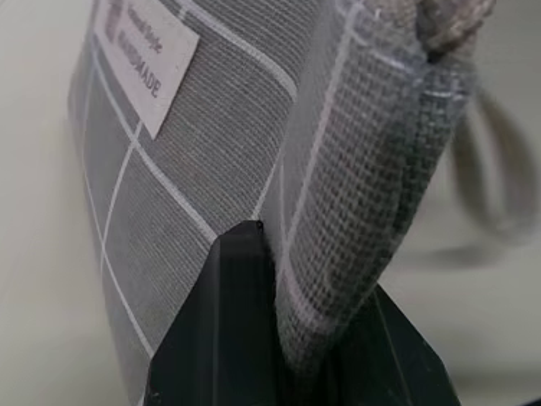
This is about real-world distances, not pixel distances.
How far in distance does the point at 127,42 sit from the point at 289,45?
6.5 centimetres

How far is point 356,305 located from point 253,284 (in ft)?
0.044

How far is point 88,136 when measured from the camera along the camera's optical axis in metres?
0.177

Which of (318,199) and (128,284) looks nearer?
(318,199)

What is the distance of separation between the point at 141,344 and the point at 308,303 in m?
0.078

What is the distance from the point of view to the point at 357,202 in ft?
0.194

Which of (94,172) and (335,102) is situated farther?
(94,172)

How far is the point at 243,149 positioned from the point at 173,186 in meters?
0.025

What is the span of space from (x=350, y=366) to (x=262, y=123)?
52 millimetres

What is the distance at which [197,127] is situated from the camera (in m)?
0.117

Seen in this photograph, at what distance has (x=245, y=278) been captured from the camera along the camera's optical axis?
7.2 centimetres

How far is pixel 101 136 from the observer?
16.0 cm

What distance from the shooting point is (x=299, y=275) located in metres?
0.063

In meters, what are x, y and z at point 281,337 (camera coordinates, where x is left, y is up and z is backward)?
(-0.001, -0.015, -0.066)

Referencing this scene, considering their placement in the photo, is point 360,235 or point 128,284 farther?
point 128,284

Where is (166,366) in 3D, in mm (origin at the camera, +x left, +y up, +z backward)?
(12, -18, -63)

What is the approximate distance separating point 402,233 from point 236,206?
4.9 cm

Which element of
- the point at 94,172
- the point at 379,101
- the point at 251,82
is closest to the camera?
the point at 379,101

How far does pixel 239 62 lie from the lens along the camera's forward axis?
0.107 meters

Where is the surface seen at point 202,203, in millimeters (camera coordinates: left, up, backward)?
(14, 0, -114)

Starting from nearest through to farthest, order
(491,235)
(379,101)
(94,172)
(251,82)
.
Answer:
(379,101)
(251,82)
(491,235)
(94,172)

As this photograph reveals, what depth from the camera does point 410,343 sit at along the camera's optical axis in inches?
2.60

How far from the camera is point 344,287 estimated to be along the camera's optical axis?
62 mm
